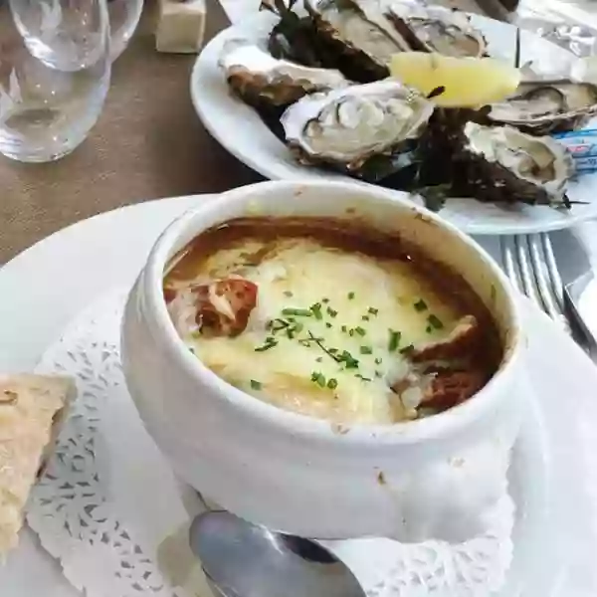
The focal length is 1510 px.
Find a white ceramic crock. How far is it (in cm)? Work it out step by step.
Position in the image: (307, 448)
Edges: (125, 313), (504, 478)
Size in pixels = √((504 − 125)² + (478 − 313)²) = 413 px
Real size ≈ 12.5 cm
Depth = focal length × real size ÷ size in pixels = 1510 × 12.5 ÷ 413 = 45.7 cm
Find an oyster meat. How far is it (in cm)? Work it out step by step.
Position in the image: (357, 125)
Edges: (286, 135), (431, 113)
Size in pixels = √((431 − 286)² + (135 − 113)²) = 147 px
Real size ≈ 6.8 cm
Depth = focal length × real size ÷ size in pixels = 1510 × 6.8 ÷ 147 = 69.9 cm
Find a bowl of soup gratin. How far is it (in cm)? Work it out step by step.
Position in the image: (328, 361)
Edges: (143, 272), (510, 451)
Size in pixels = √((510 − 143)² + (451 − 272)²) = 408 px
Real size ≈ 13.0 cm
Depth = focal length × real size ÷ size in pixels = 1510 × 13.0 ÷ 408 = 48.1 cm
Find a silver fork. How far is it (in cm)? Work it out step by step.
Position in the image: (535, 272)
Edges: (513, 235), (569, 330)
Size in pixels = √((569 − 513)² + (330 − 235)²) = 110 px
Real size ≈ 4.8 cm
Depth = focal length × real size ÷ size in pixels = 1510 × 4.8 ÷ 110 = 65.9 cm
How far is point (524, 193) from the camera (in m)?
0.683
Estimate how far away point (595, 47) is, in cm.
92.2
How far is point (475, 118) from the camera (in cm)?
72.2
